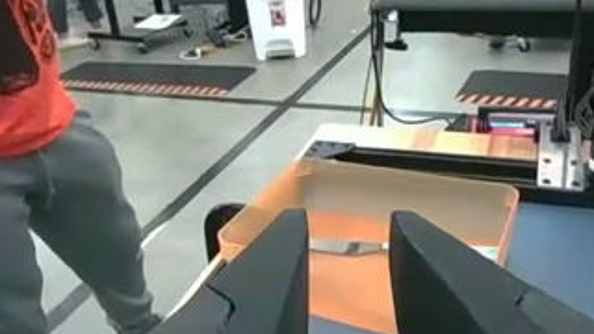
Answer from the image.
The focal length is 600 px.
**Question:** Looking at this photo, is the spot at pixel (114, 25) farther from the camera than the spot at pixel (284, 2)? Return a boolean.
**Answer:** True

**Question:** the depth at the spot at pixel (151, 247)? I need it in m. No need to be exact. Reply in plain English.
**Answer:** Judging by eye, the spot at pixel (151, 247) is 2.2 meters from the camera.

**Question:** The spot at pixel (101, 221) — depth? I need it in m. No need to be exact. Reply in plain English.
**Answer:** Measured from the camera, the spot at pixel (101, 221) is 1.1 meters away.

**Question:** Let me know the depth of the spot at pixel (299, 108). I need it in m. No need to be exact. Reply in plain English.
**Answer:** Along the camera's viewing axis, the spot at pixel (299, 108) is 3.2 meters out.

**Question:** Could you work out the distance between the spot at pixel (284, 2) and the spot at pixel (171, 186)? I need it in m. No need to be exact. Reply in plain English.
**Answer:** The estimated distance from the spot at pixel (171, 186) to the spot at pixel (284, 2) is 1.7 meters.

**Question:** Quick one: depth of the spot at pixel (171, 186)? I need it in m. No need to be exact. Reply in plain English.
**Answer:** The distance from the camera to the spot at pixel (171, 186) comes out to 2.6 meters.

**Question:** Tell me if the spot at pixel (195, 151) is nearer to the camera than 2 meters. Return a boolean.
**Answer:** False

